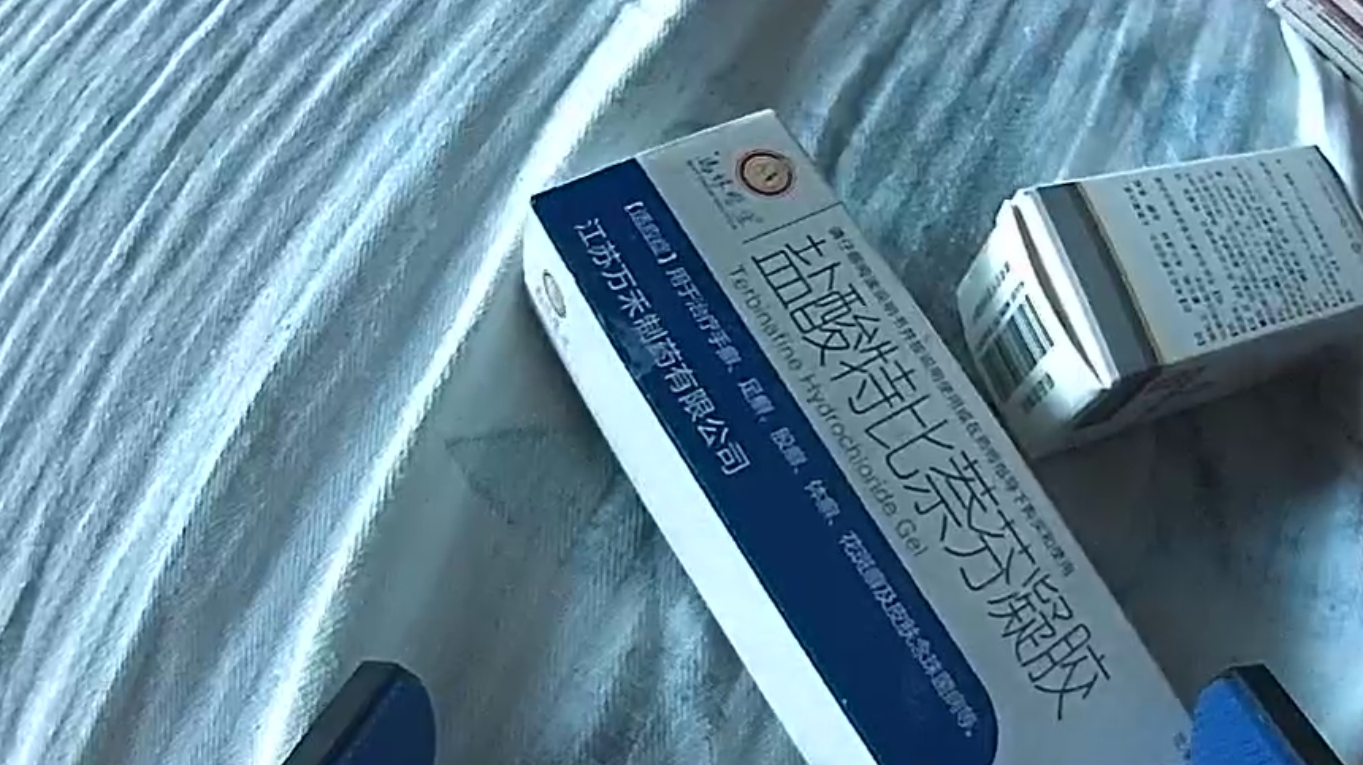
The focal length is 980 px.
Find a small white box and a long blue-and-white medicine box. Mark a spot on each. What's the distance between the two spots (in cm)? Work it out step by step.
Small white box: at (1170, 296), depth ≈ 12.0 cm
Long blue-and-white medicine box: at (853, 582), depth ≈ 10.8 cm
Offset in the image plane ≈ 5.3 cm
Depth offset = 12.0 - 10.8 = 1.2 cm
Distance = sqrt(offset in the image plane^2 + depth offset^2) = sqrt(5.3^2 + 1.2^2) = 5.4 cm
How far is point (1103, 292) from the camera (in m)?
0.12
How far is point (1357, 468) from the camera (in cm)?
13.7
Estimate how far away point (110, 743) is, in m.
0.10
